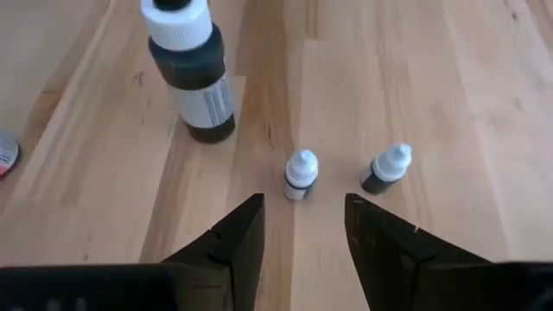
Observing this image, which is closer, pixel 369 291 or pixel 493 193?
pixel 369 291

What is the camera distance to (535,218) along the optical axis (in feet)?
0.594

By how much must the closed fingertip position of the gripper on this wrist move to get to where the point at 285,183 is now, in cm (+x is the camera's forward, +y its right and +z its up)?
(5.7, -0.8, 0.3)

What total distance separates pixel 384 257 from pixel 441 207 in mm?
135

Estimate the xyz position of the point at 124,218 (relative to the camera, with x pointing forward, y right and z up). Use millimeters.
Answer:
(167, -95, -38)

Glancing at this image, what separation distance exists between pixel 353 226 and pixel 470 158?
0.156 metres

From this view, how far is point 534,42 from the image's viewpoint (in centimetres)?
25.4

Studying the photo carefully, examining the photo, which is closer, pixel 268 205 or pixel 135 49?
pixel 268 205

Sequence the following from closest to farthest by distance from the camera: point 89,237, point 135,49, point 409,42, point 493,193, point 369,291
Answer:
point 369,291
point 89,237
point 493,193
point 135,49
point 409,42

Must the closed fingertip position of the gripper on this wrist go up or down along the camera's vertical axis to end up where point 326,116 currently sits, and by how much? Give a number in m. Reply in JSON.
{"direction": "up", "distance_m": 0.049}

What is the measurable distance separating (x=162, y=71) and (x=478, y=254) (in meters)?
0.208

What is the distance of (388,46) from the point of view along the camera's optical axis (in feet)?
0.797

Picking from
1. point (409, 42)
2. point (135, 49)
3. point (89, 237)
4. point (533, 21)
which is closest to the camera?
point (89, 237)

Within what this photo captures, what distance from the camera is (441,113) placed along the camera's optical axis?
0.214m

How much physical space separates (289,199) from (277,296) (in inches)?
2.24

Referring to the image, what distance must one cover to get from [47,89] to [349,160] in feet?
0.746

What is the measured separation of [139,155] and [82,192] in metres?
0.040

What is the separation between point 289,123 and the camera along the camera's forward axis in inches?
7.99

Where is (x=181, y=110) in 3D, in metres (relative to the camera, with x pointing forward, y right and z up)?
(0.163, -0.059, 0.027)

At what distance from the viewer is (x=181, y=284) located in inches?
1.45

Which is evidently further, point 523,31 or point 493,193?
point 523,31

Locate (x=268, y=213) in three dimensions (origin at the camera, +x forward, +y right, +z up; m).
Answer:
(0.174, -0.008, -0.035)

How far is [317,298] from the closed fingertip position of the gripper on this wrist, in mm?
76

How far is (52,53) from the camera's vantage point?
8.65 inches

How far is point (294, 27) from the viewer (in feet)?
0.810

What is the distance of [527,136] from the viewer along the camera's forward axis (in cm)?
20.9

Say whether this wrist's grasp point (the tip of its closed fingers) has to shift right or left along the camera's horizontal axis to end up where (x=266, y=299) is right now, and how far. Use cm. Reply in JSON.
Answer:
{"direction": "left", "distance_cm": 1.8}
